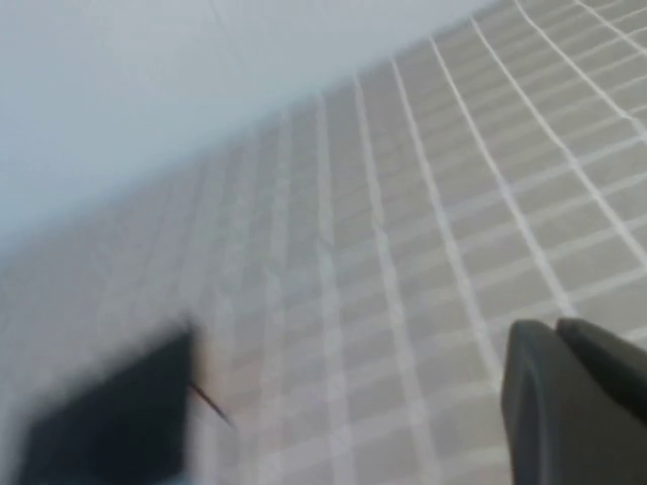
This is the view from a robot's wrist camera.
range to the point at (587, 399):
0.073m
the point at (207, 463) observed depth:
0.391m
front-most of the point at (534, 52), the point at (448, 343):
the point at (448, 343)
camera range to the point at (76, 133):
0.845m
3D dist the point at (448, 343) to the point at (76, 133):
0.654m
point-to-point distance the point at (152, 88)–the point at (336, 109):
0.248m
the point at (152, 88) camera range:
0.824m
